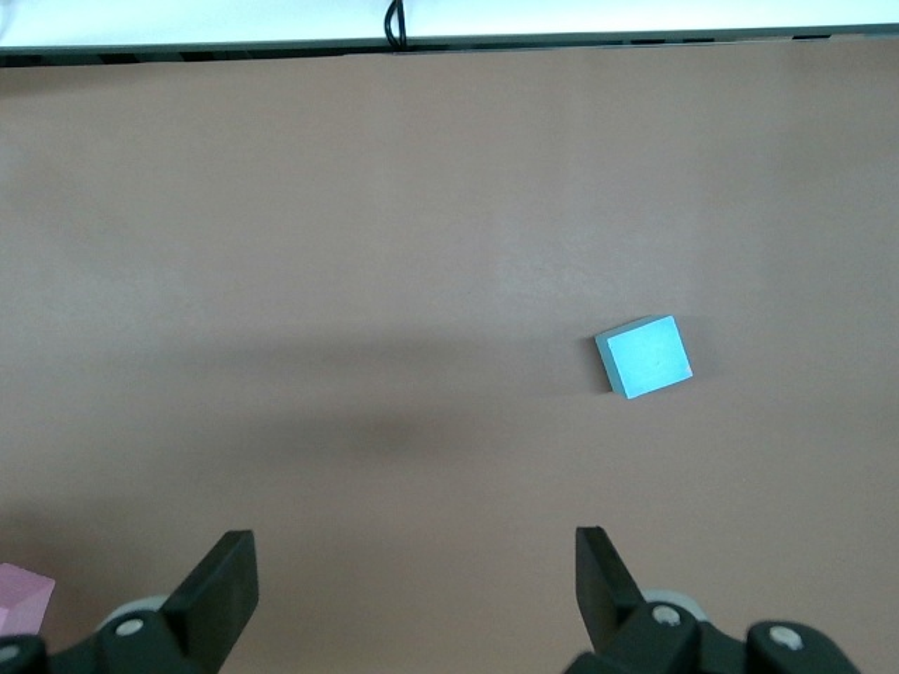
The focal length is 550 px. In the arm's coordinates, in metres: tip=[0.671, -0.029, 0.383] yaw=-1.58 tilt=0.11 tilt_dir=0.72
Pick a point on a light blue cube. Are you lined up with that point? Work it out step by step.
Light blue cube: pixel (644, 357)
Going straight down, the gripper lands at: (466, 385)
Offset right in the image ≈ 0.161 m
Offset up in the image ≈ 0.030 m
Image right, in the arm's axes = (cos(yaw), sin(yaw)) = (cos(-1.58), sin(-1.58)) = (-0.009, -1.000)
Image up, in the arm's axes = (-sin(yaw), cos(yaw)) = (1.000, -0.009)
Move = offset right * image right + offset up * image up = 0.161 * (-0.009, -1.000) + 0.030 * (1.000, -0.009) = (0.029, -0.161) m
Goal = tip + move = (0.671, -0.029) + (0.029, -0.161) = (0.700, -0.190) m
Distance to move = sqrt(0.029^2 + (-0.161)^2) = 0.164 m
Lined up (within 0.02 m)? 0.164 >= 0.02, so no
